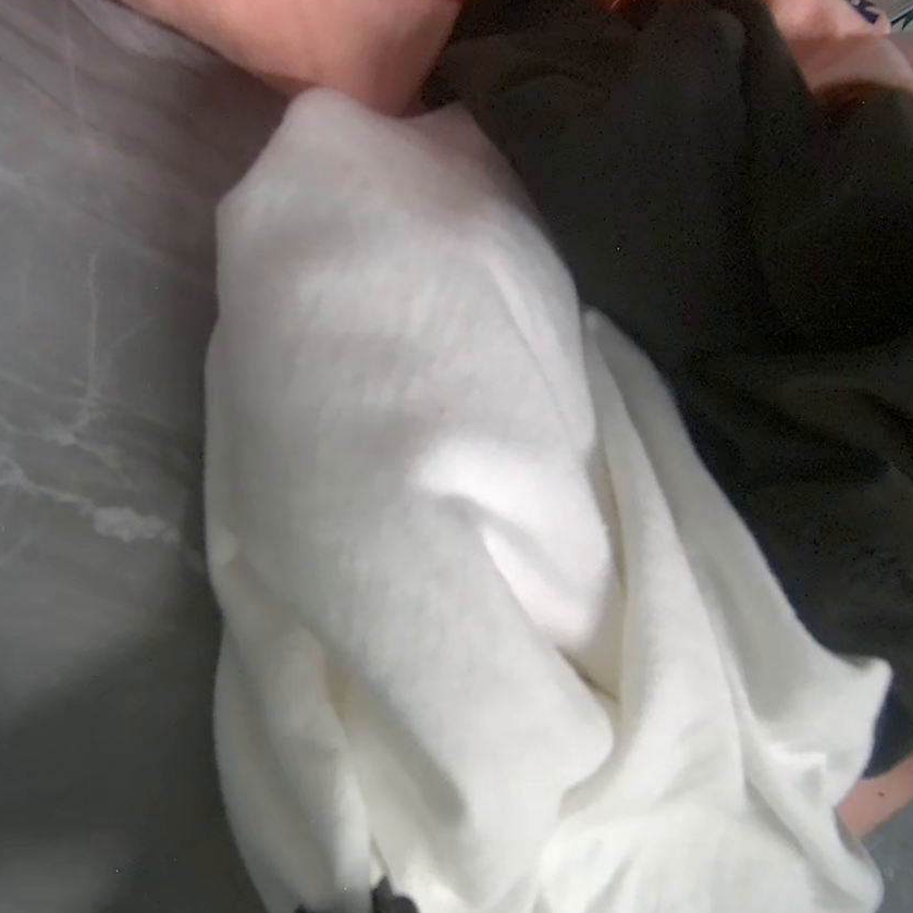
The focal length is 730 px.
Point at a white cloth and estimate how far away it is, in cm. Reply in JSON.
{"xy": [538, 715], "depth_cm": 9.6}
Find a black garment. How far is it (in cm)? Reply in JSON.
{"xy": [769, 225], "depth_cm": 11.6}
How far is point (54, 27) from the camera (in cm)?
12.2
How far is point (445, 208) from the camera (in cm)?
11.7
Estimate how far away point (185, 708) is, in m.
0.11
